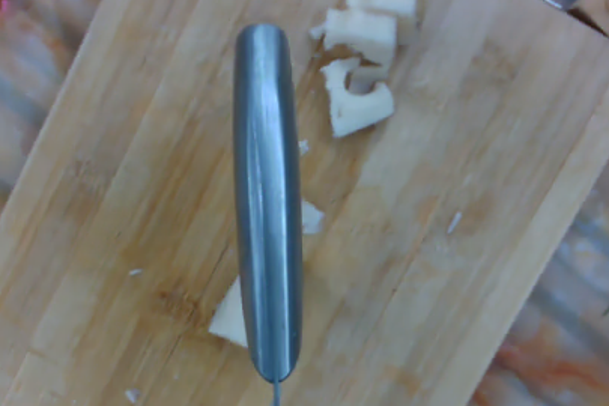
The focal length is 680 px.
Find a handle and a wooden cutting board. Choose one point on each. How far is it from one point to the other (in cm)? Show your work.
Handle: pixel (266, 133), depth ~ 16.0 cm
Wooden cutting board: pixel (75, 334), depth ~ 32.5 cm
Difference across the image ~ 11.6 cm
Depth difference = 32.5 - 16.0 = 16.5 cm
Straight-line distance = sqrt(difference across the image**2 + depth difference**2) = sqrt(11.6**2 + 16.5**2) = 20.2 cm
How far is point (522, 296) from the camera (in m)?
0.324
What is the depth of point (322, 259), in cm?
32.1
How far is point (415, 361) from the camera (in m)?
0.328
